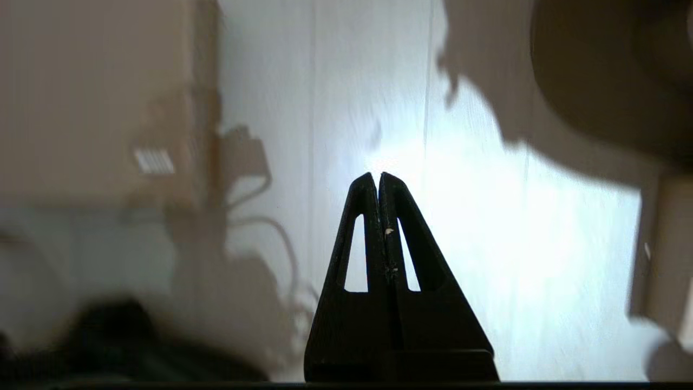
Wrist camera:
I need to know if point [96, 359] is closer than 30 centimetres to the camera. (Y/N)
N.

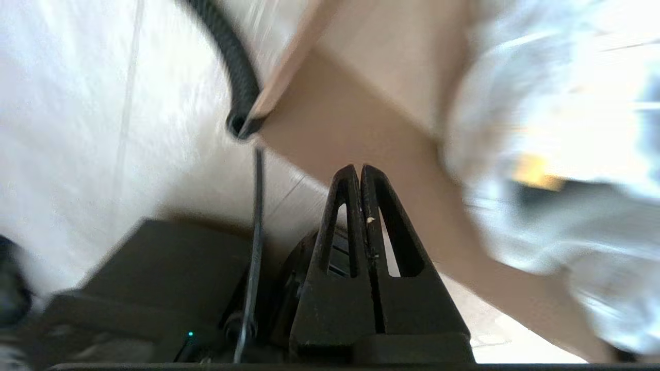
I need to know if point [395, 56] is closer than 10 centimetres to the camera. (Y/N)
N.

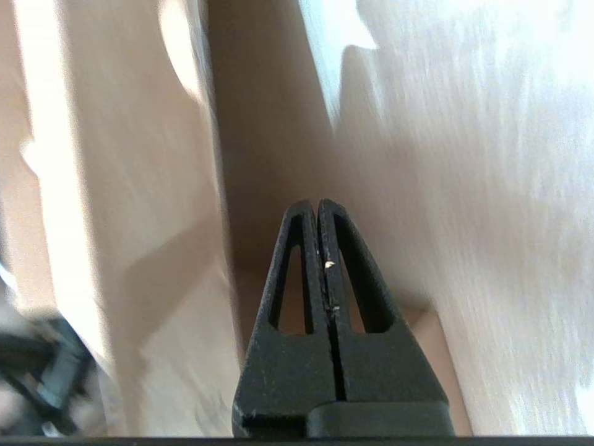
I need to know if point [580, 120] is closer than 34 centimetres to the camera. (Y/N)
Y.

